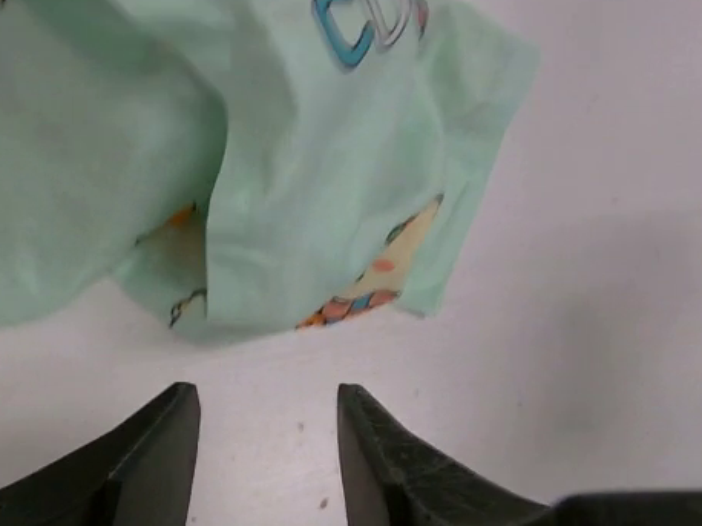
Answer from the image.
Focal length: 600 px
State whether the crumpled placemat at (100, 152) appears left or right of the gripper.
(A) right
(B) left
(B)

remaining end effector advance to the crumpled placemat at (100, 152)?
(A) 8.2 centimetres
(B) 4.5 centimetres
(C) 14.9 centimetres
(C)

